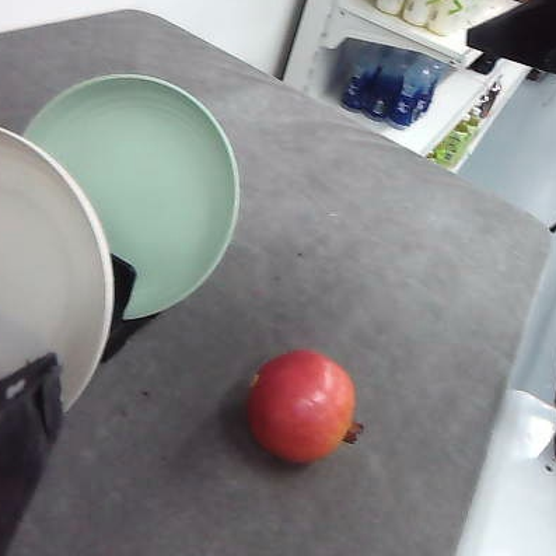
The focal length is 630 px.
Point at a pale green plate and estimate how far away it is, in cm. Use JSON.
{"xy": [142, 146], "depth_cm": 55.7}
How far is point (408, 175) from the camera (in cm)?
93.6
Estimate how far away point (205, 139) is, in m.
0.532
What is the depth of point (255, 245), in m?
0.692
